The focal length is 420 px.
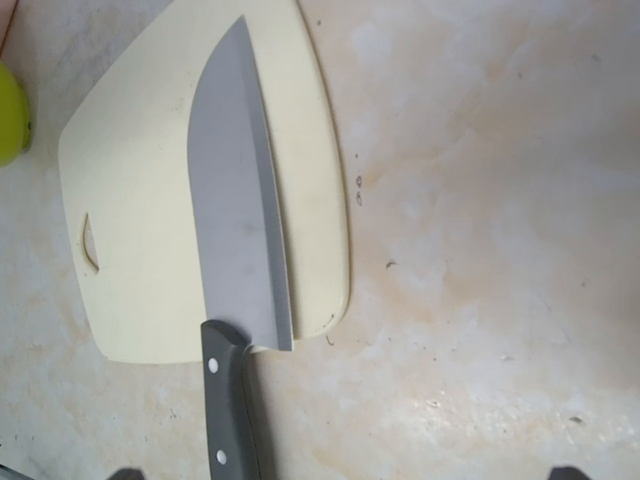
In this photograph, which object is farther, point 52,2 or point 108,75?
point 52,2

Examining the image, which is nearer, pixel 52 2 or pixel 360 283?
pixel 360 283

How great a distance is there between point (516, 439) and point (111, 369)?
1.105 feet

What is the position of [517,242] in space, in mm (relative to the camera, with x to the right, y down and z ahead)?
(69, 1, 142)

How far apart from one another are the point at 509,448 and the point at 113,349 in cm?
31.6

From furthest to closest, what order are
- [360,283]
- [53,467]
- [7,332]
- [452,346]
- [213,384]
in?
[7,332]
[53,467]
[213,384]
[360,283]
[452,346]

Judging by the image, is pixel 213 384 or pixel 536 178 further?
pixel 213 384

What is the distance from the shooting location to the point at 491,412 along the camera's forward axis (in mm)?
157

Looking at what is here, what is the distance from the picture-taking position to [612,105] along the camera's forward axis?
0.118 metres

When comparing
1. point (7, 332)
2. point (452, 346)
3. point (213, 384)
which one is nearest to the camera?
point (452, 346)

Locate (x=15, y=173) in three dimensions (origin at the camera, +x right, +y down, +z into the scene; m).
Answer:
(-0.320, -0.067, 0.463)

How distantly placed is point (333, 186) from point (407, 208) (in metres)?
0.036

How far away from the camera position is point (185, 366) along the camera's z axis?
0.296 meters

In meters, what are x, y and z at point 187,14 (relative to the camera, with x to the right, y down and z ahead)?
(-0.074, -0.118, 0.236)

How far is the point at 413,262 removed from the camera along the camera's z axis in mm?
169

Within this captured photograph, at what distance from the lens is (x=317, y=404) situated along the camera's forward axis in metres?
0.217

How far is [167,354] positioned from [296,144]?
0.617 ft

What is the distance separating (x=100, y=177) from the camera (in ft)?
1.090

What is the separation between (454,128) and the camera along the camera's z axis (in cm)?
15.0

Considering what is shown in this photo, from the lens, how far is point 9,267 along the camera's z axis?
52.1 centimetres

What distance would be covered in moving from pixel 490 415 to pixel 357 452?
0.241 ft

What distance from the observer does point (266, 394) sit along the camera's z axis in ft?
0.796

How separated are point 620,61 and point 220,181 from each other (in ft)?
0.603
